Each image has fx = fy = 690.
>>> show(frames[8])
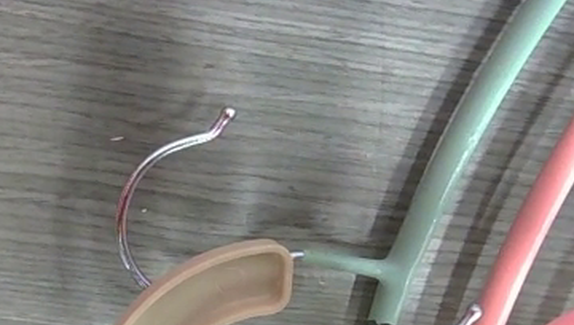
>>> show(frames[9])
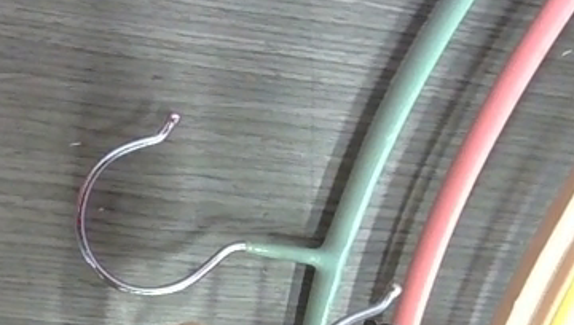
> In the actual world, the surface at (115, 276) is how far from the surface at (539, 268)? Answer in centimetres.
12.6
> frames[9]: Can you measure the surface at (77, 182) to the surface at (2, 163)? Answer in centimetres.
2.4
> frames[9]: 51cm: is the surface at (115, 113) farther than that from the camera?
No.
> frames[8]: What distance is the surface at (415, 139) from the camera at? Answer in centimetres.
20.8
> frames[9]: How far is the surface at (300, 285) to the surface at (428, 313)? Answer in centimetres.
4.8
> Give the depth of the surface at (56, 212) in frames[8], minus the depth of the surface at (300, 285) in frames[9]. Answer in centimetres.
-4.4
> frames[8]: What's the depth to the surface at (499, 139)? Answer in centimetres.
21.4
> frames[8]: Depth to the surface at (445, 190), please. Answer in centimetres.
20.6
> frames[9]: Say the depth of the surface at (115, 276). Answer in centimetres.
21.6
